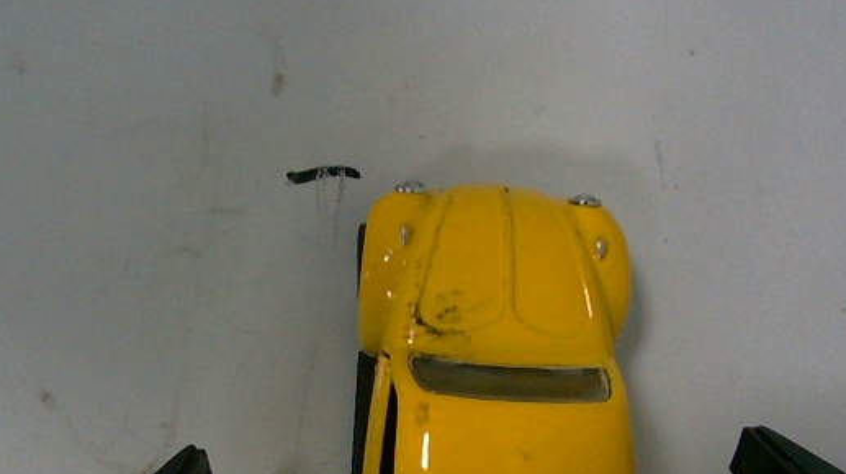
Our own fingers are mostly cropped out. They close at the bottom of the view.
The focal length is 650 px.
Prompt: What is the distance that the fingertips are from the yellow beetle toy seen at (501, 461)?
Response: 0.4 inches

